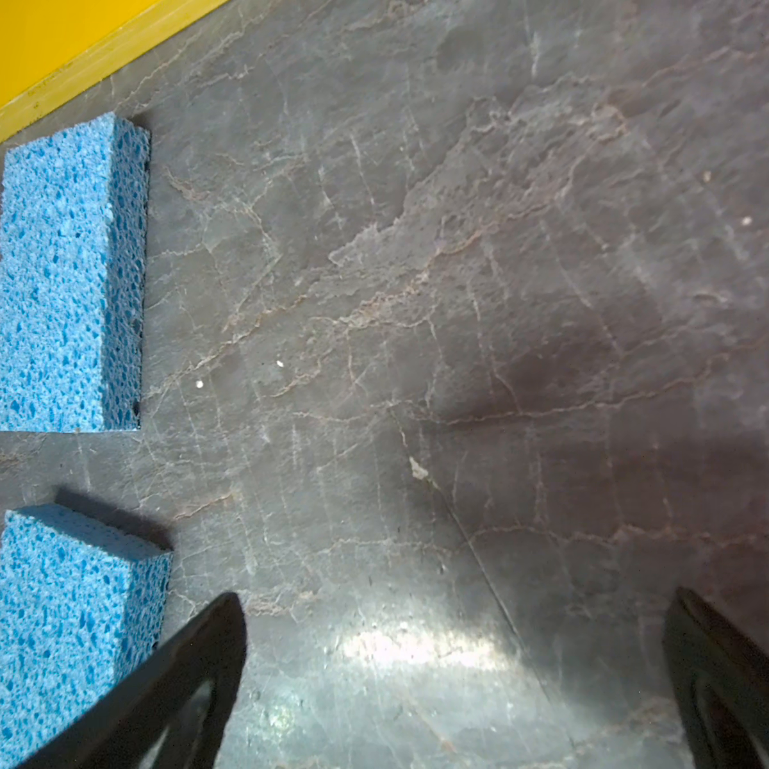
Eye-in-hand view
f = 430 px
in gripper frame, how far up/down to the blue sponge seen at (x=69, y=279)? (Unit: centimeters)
The gripper should go 4.1 centimeters up.

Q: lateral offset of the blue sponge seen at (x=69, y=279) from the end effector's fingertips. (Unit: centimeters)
Looks like 15.0 centimeters to the left.

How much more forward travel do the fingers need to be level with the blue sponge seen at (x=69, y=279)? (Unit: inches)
About 4.4 inches.

